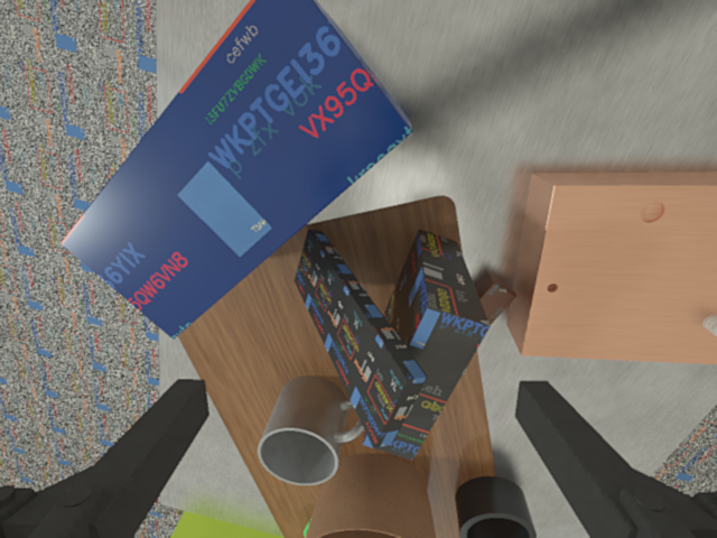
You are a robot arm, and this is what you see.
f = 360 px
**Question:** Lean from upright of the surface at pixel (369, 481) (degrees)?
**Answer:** 6

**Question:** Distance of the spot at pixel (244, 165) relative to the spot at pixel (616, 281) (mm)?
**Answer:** 298

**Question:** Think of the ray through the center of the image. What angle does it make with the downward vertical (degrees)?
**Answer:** 25

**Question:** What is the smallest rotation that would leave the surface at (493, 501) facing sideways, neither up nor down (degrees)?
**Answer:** 0

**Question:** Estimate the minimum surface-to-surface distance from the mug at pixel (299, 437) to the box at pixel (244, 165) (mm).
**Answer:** 158

